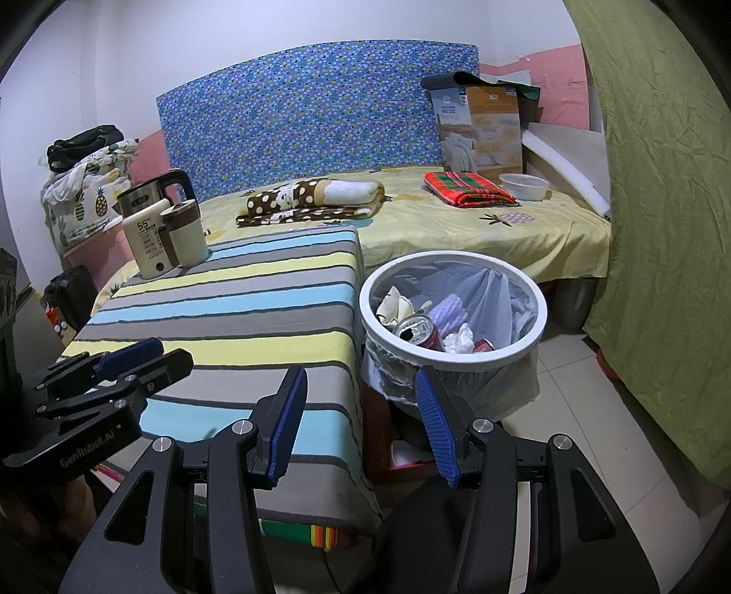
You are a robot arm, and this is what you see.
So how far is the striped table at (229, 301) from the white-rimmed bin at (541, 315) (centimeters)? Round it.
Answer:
43
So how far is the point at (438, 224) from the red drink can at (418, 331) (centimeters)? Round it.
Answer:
54
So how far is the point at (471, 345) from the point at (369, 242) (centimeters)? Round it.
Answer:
42
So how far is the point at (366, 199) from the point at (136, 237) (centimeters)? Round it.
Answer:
66
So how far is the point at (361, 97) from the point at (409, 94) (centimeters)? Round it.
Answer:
27
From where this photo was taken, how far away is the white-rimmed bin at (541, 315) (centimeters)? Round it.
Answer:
28
